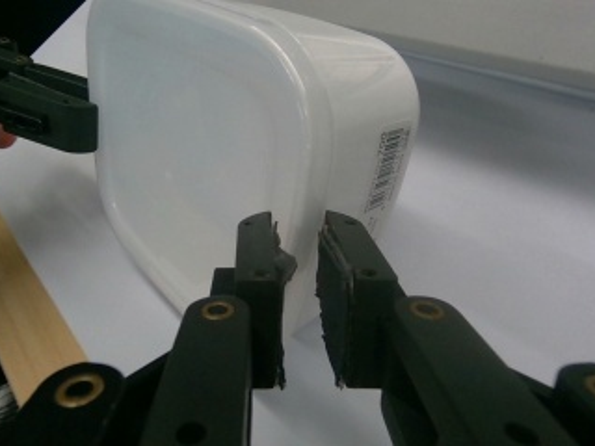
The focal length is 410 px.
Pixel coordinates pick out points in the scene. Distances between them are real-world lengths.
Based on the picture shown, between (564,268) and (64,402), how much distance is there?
0.560 feet

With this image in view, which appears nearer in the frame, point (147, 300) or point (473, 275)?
point (473, 275)

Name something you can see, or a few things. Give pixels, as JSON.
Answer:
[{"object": "barcode sticker", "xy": [385, 168]}]

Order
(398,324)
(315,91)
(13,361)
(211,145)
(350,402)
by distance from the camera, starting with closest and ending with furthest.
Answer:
(398,324), (315,91), (211,145), (350,402), (13,361)

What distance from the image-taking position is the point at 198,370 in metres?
0.052

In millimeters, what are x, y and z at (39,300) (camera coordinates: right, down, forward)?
(-182, 55, 269)

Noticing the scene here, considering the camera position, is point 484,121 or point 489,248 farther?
point 484,121

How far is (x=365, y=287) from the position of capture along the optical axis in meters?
0.073

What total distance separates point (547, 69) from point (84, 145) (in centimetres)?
21.4

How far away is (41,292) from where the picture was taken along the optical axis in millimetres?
272

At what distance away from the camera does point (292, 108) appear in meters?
0.093

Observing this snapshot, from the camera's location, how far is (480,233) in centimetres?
17.6

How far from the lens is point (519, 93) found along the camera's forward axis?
0.199 metres

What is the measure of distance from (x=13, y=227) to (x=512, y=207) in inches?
12.75

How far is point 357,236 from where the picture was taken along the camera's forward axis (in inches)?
3.58

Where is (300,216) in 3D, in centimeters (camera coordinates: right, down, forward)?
(0.0, -0.2, 10.1)

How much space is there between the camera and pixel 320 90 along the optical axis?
93 mm

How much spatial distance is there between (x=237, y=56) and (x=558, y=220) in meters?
0.142
